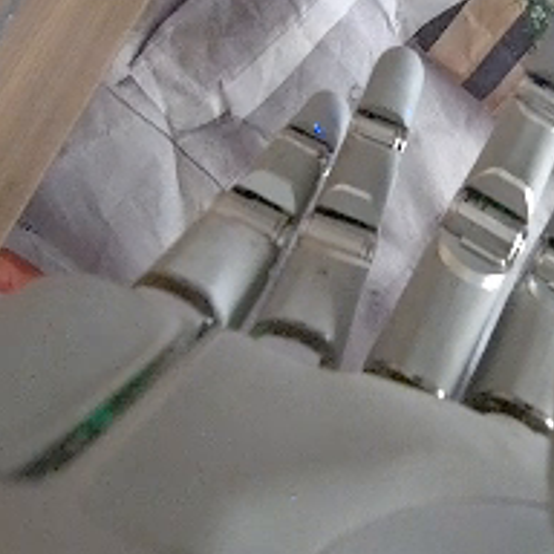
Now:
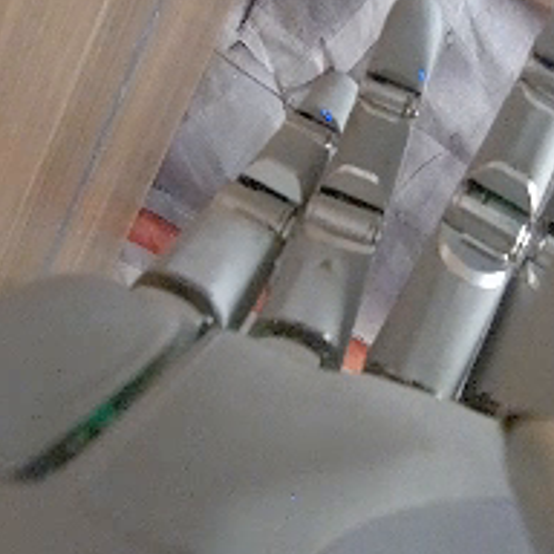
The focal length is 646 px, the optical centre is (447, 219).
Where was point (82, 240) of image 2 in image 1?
out of view
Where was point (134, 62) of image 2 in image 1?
out of view
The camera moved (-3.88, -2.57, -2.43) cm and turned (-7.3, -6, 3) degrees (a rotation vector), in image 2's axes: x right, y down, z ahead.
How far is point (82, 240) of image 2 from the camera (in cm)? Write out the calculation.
Match in image 1: out of view, so can't triangulate
Depth ≈ 53.2 cm
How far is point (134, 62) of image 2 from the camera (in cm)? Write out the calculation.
Match in image 1: out of view, so can't triangulate
Depth ≈ 42.7 cm
